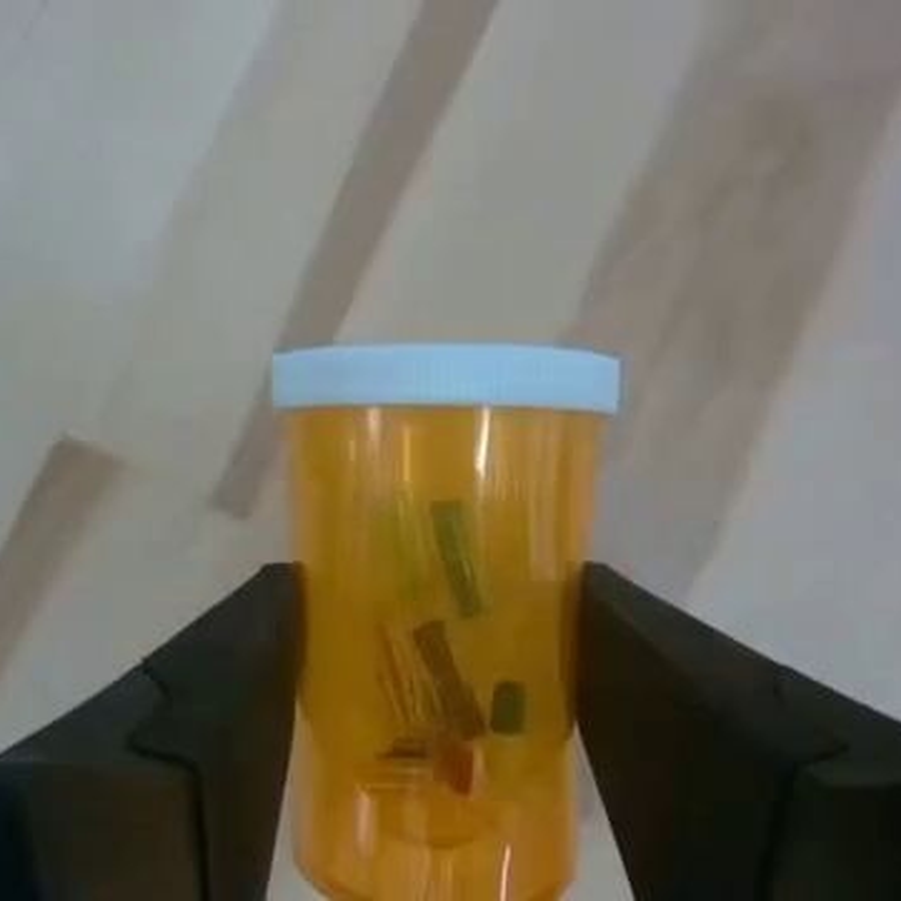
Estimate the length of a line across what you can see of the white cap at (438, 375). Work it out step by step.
True size ≈ 4.1 cm
Edge pixels: (273, 373), (621, 379)
Apparent size = √((621 − 273)² + (379 − 373)²) = 348 px
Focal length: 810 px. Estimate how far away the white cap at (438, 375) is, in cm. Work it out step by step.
Depth = focal length × true size ÷ apparent size = 810 × 4.1 ÷ 348 = 9.5 cm
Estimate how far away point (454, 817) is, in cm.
8.8
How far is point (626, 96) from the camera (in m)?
0.175
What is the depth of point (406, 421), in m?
0.088
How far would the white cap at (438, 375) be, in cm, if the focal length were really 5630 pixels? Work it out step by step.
Depth = focal length × true size ÷ apparent size = 5630 × 4.1 ÷ 348 = 66.3 cm
